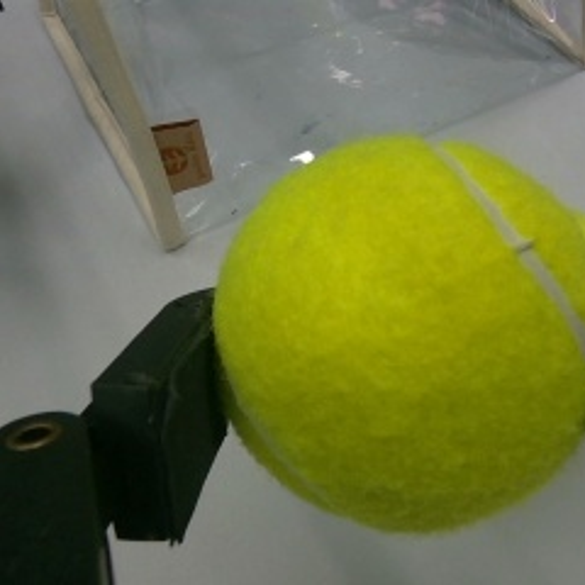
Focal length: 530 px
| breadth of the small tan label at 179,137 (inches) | 0.6 |
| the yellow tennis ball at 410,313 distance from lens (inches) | 2.6 |
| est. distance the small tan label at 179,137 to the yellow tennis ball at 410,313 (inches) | 6.3 |
